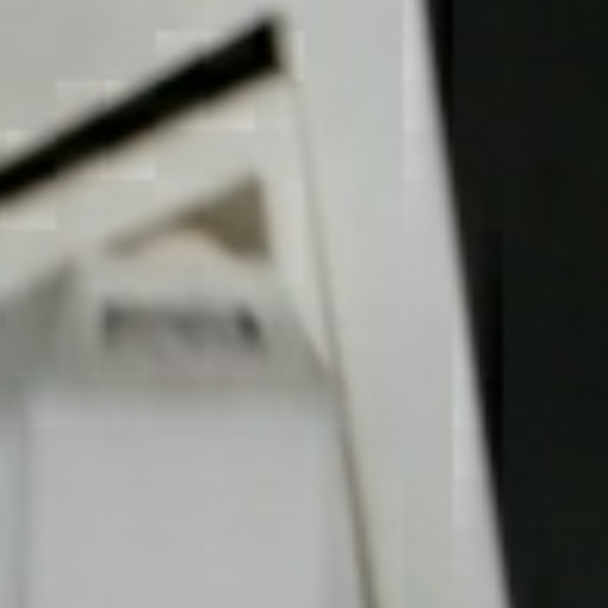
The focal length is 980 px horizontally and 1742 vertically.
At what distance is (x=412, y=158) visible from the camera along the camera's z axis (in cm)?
14.9

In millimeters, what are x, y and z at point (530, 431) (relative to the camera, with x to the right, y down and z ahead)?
(42, 13, 182)

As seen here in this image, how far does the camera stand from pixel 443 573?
0.515ft

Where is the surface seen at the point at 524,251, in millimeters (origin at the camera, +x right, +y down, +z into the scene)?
(40, -5, 178)

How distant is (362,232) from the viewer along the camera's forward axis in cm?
14.9

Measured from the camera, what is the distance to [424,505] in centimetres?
15.6

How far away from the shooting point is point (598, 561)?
187 mm

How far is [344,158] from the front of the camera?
0.485 ft

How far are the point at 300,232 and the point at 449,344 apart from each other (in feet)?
0.08

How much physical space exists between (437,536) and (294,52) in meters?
0.05

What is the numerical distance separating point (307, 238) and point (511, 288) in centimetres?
4.7

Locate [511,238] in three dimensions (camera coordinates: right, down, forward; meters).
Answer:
(0.037, -0.007, 0.178)

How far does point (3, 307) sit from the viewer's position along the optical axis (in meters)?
0.17

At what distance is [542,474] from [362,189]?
5.7cm

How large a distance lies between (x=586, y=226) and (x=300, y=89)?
2.44 inches

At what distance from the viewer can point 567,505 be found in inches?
7.27

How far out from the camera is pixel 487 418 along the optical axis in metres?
0.18
